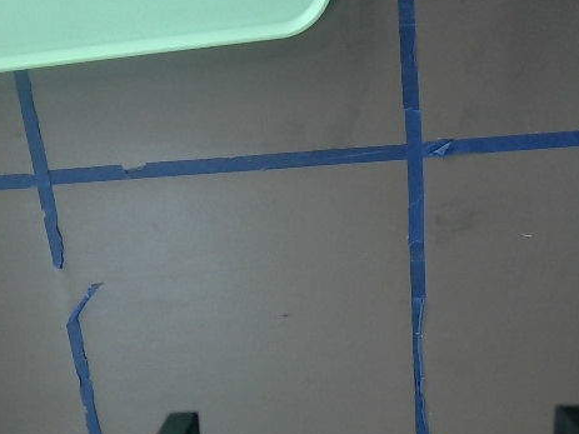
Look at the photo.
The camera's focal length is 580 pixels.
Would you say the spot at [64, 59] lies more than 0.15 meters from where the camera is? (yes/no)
yes

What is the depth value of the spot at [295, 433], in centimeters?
43.4 centimeters

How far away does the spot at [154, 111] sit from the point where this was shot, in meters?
0.376 meters

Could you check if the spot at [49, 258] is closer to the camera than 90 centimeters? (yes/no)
yes

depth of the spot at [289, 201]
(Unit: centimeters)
38.4 centimeters

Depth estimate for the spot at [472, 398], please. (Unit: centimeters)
41.2 centimeters

